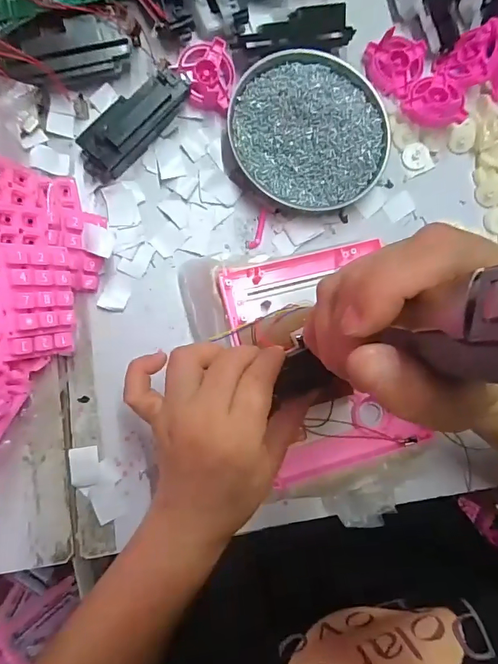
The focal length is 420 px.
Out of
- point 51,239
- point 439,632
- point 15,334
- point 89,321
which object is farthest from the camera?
point 89,321

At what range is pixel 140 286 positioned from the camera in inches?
13.47

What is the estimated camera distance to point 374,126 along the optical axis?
0.360 meters

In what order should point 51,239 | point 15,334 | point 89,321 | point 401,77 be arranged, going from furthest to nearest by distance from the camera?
point 401,77
point 89,321
point 51,239
point 15,334

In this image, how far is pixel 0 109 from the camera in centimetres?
30.8

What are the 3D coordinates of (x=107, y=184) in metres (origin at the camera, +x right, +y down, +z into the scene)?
(-0.115, -0.120, 0.343)

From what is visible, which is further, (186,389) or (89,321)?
(89,321)

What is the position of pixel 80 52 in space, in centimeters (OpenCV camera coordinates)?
(-13.1, -21.7, 32.7)

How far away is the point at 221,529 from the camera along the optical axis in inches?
10.28

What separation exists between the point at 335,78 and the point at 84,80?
208mm

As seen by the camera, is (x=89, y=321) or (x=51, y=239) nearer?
(x=51, y=239)

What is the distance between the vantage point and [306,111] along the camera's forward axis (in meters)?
0.349

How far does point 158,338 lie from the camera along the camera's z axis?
345 millimetres

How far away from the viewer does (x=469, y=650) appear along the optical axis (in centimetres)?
22.4

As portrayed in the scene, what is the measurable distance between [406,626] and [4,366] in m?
0.289

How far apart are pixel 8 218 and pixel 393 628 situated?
33.9 centimetres

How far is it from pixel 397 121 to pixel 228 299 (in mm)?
233

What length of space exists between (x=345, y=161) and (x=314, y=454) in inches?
9.43

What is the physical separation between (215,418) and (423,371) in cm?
13.2

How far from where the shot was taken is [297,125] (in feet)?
1.154

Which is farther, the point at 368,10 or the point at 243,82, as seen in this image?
the point at 368,10

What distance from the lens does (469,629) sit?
23.3 centimetres

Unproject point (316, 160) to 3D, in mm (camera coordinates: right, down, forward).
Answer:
(56, -144, 354)
